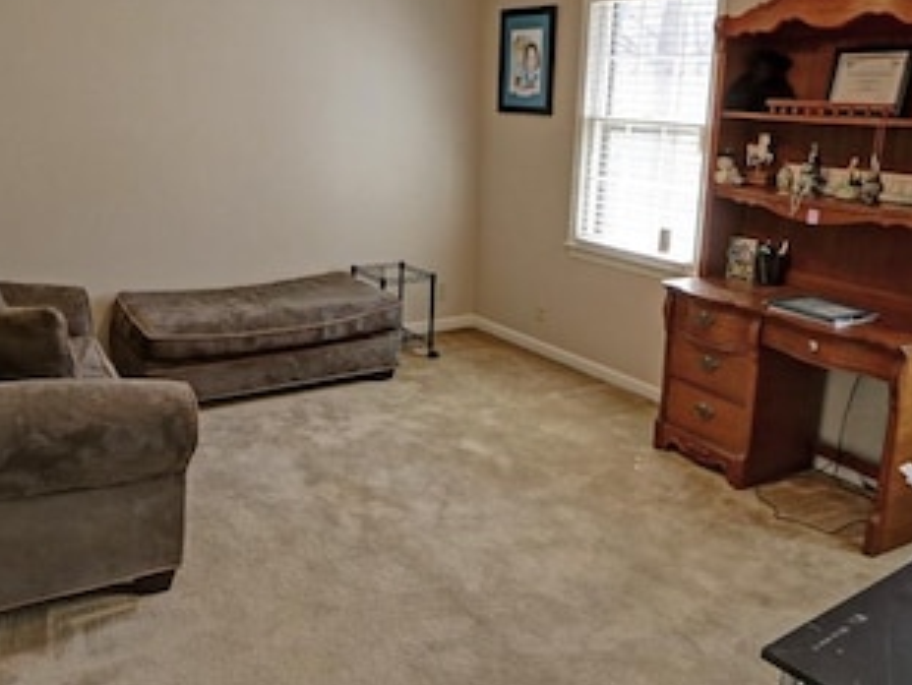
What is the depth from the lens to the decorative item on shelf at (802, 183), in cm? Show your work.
Edge pixels: (818, 143), (788, 214)
Actual span across the line of sight ≈ 29.2 cm
Apparent span = sqrt((818 - 788)^2 + (214 - 143)^2) = 77 px
Focal length ≈ 840 px
Distance from the camera = focal length * actual span / apparent span = 840 * 29.2 / 77 = 318.5 cm
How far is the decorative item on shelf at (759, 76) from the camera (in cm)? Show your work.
Edge pixels: (725, 94), (794, 94)
Actual span across the line of sight ≈ 28.3 cm
Apparent span = 794 - 725 = 69 px
Distance from the camera = focal length * actual span / apparent span = 840 * 28.3 / 69 = 344.5 cm
